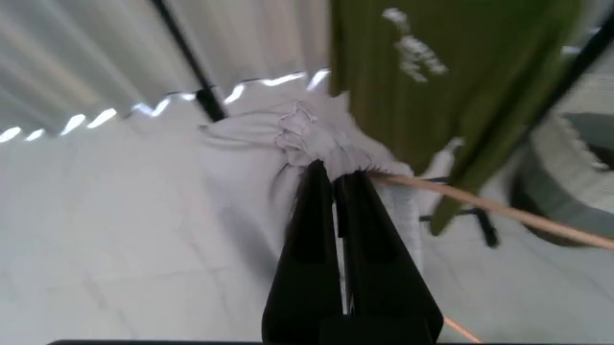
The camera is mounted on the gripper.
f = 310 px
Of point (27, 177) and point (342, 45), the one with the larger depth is point (27, 177).
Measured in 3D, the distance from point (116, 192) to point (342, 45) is 1.2 m.
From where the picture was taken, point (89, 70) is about 1.3 m away.
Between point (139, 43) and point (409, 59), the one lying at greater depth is point (139, 43).
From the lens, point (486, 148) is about 0.5 m away.
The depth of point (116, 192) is 1.4 m.
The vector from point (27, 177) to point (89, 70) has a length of 0.7 m.
